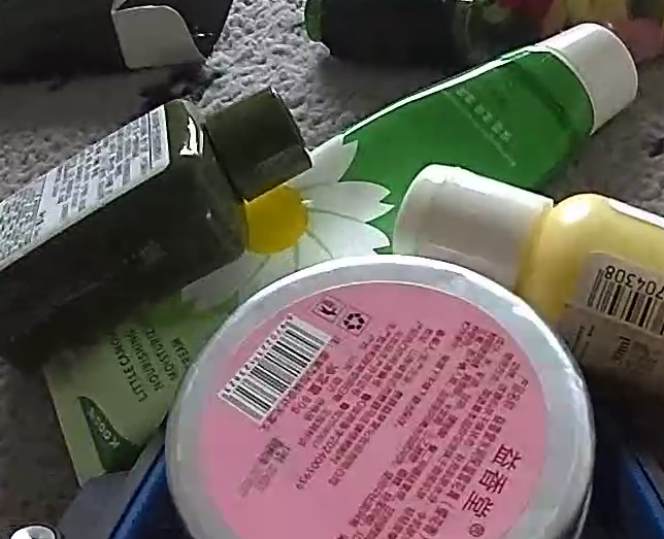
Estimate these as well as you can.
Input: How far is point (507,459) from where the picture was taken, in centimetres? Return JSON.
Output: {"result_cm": 8.1}
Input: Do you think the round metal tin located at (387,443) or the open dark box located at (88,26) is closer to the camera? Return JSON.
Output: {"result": "round metal tin"}
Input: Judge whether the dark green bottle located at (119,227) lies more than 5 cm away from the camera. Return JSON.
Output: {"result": true}
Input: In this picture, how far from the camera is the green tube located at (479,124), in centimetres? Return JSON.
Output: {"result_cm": 14.5}
